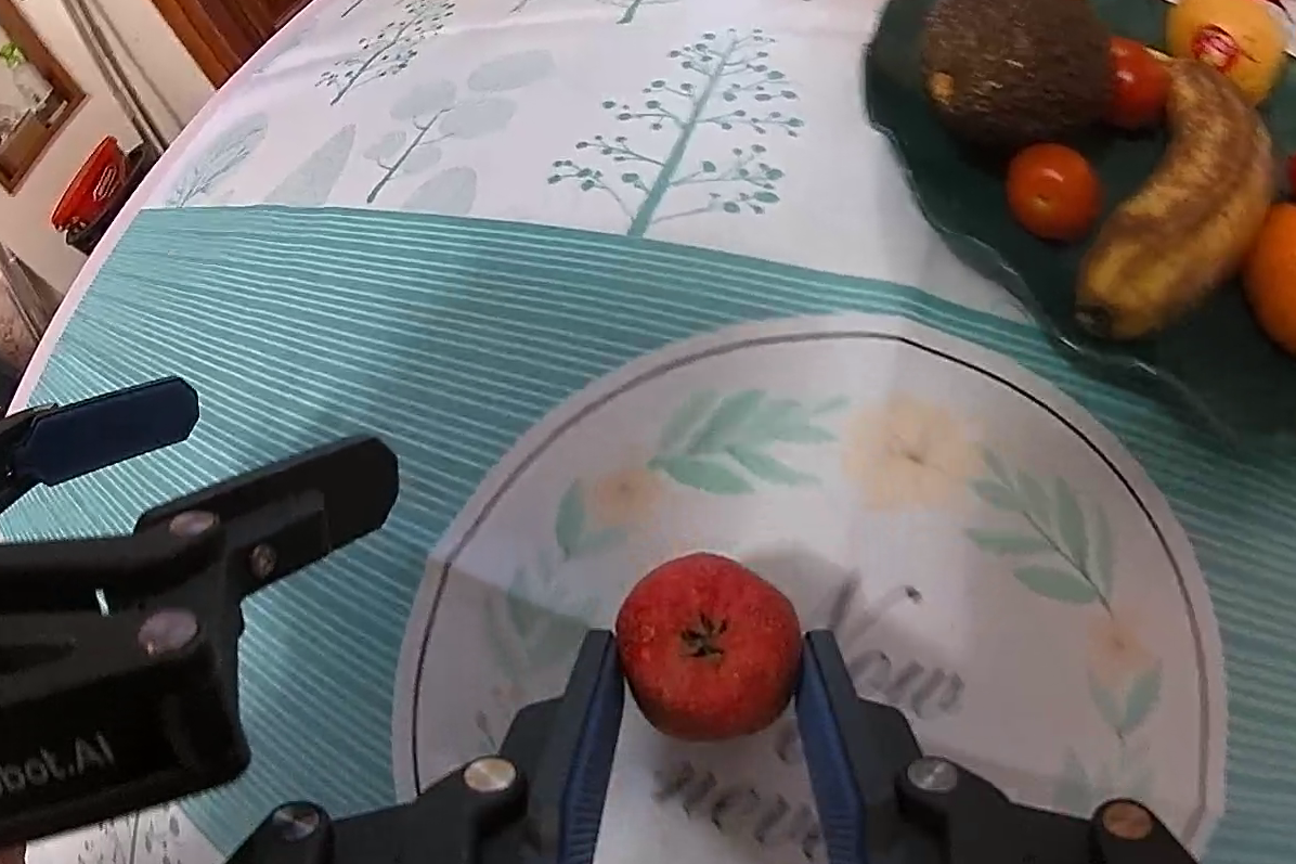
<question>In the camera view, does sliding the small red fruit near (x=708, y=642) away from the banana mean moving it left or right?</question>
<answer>Left.</answer>
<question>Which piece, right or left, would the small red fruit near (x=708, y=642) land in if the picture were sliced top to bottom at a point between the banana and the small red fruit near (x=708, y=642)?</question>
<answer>Left.</answer>
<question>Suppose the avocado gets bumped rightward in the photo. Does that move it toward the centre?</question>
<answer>No.</answer>
